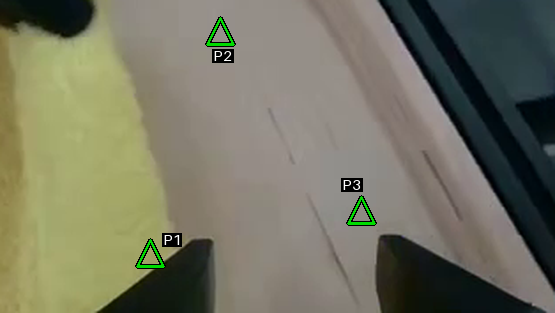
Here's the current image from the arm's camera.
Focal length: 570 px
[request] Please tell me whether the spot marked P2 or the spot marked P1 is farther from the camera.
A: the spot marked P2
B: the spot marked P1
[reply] A: the spot marked P2
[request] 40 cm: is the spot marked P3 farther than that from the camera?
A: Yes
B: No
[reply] B: No
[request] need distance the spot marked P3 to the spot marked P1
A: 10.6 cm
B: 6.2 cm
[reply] B: 6.2 cm
